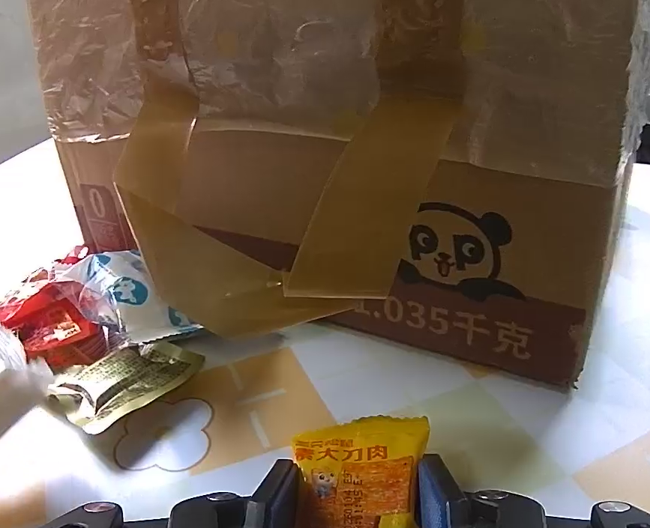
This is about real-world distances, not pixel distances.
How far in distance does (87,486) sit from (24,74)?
1115 millimetres

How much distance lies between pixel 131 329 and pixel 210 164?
0.073 m

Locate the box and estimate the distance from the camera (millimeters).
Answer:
[354, 79], 175 millimeters

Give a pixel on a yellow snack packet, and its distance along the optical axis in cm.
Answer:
(361, 514), 12.3 cm

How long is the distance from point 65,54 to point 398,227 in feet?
0.661

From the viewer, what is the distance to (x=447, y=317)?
203 millimetres

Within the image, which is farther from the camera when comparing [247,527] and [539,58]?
[539,58]

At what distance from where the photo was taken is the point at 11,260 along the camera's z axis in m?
0.348

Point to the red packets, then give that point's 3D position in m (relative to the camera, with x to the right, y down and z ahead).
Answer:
(54, 326), at (-0.129, 0.026, 0.244)

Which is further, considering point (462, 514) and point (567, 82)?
point (567, 82)

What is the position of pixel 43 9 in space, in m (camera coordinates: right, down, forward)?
(-0.146, -0.136, 0.243)

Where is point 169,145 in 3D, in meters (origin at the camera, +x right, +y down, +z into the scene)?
(-0.063, -0.049, 0.219)

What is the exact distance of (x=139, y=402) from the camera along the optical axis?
0.633 ft

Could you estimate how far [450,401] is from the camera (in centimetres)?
19.4

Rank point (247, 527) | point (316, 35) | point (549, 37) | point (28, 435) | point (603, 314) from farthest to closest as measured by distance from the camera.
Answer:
1. point (603, 314)
2. point (28, 435)
3. point (316, 35)
4. point (549, 37)
5. point (247, 527)

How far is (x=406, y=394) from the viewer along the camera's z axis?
0.656 ft

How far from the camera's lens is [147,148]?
21.7 cm

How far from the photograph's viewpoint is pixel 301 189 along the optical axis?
208 millimetres

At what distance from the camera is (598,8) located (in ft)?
0.419

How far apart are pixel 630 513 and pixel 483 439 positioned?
0.332 ft

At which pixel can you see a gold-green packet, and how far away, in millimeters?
(121, 383), 195 millimeters
